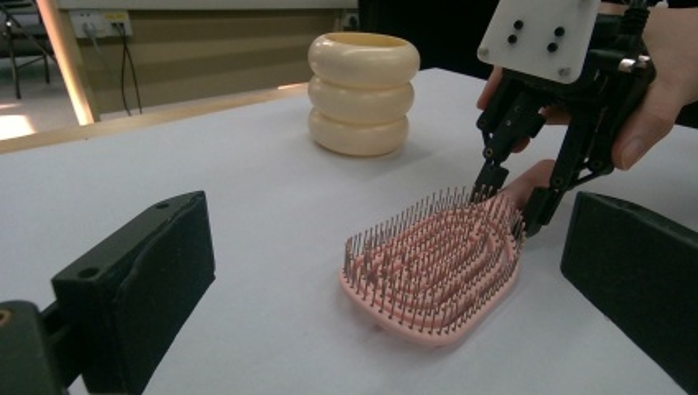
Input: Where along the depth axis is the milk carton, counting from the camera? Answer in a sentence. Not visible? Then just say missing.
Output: missing
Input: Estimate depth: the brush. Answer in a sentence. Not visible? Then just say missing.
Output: The depth is 8.1 inches.
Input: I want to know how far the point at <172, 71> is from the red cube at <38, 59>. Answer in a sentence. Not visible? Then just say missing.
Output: missing
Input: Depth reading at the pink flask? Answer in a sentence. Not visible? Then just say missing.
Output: missing
